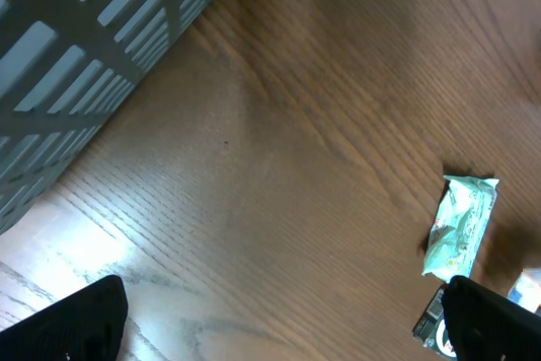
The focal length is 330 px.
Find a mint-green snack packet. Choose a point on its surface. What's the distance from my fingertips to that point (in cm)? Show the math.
Where the fingertips would meet: pixel (278, 295), depth ≈ 9.5 cm
Mint-green snack packet: pixel (465, 208), depth ≈ 33.4 cm
Ahead = object depth - fingertip depth = 33.4 - 9.5 = 23.9 cm
Right of the fingertips ≈ 18.8 cm
Down from the fingertips ≈ -0.4 cm
Straight-line distance = √(ahead² + right² + down²) = √(23.9² + 18.8² + (-0.4)²) = 30.4 cm
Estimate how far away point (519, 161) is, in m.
0.375
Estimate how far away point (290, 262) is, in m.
0.324
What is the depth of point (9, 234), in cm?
26.3
